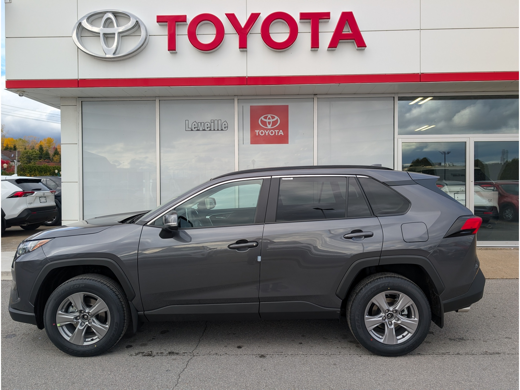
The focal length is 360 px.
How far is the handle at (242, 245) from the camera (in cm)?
315.1
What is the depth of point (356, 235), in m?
3.12
